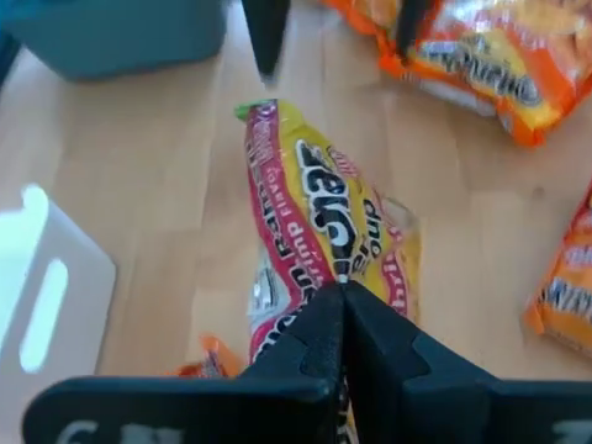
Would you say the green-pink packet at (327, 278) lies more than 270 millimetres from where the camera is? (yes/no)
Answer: no
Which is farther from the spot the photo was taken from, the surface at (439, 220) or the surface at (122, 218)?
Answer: surface at (122, 218)
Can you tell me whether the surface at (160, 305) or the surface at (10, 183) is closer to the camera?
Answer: surface at (160, 305)
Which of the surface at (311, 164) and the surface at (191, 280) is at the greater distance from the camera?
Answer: surface at (191, 280)
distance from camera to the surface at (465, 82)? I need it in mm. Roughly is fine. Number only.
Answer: 276
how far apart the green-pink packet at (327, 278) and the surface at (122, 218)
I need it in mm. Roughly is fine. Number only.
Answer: 247
